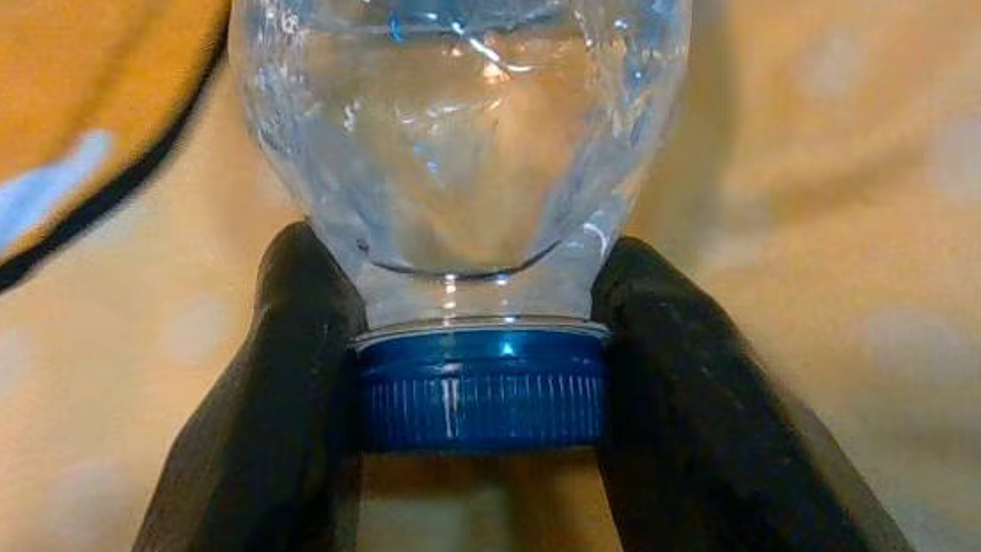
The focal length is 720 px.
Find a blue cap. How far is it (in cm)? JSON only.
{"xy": [481, 384], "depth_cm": 7.5}
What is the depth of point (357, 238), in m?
0.091
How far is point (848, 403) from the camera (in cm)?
7.9
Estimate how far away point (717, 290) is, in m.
0.087
